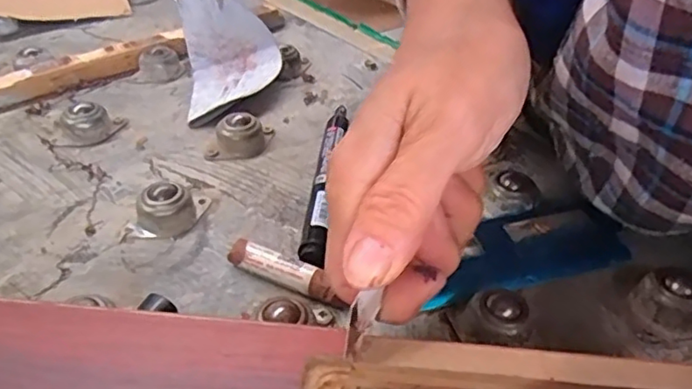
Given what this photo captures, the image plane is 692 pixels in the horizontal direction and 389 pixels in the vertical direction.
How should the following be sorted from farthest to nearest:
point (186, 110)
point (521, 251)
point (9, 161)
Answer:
1. point (186, 110)
2. point (9, 161)
3. point (521, 251)

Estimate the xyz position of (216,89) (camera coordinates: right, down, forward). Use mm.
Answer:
(-85, -68, 385)

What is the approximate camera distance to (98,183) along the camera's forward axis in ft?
1.042

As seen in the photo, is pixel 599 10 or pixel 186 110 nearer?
pixel 599 10

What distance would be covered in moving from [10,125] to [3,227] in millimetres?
102

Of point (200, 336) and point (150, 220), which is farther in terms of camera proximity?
point (150, 220)

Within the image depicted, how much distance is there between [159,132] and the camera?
0.360 metres

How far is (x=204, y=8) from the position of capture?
39.6 cm

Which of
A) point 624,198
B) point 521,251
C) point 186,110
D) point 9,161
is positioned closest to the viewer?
point 624,198

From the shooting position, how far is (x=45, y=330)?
0.621 feet

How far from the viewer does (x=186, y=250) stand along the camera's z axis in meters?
0.279

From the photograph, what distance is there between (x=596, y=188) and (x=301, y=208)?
138 millimetres

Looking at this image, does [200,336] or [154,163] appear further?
[154,163]

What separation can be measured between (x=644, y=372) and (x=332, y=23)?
0.416 metres

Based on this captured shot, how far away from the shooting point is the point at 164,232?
0.933 feet

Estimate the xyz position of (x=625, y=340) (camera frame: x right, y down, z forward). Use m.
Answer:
(0.113, 0.059, 0.248)

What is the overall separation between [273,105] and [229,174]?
8.0cm

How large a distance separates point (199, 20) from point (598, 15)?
28.4 centimetres

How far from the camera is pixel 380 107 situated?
7.28 inches

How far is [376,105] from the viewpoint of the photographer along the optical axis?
7.32 inches

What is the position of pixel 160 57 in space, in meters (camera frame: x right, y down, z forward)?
(-0.129, -0.096, 0.409)

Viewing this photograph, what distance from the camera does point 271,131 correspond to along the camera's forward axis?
0.362 m

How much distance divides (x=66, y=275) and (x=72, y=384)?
0.102 metres
